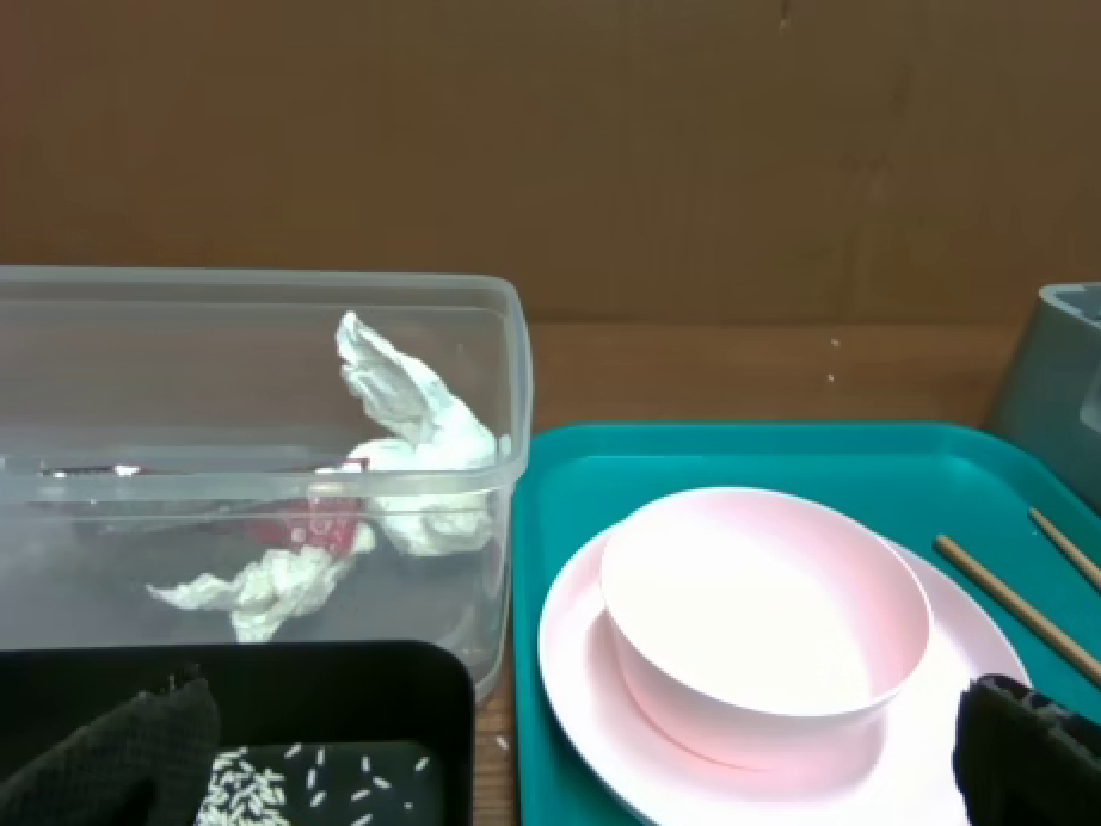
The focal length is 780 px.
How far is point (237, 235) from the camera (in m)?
0.570
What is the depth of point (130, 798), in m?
0.079
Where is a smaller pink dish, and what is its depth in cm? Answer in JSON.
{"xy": [770, 612], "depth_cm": 32.0}
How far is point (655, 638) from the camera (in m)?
0.308
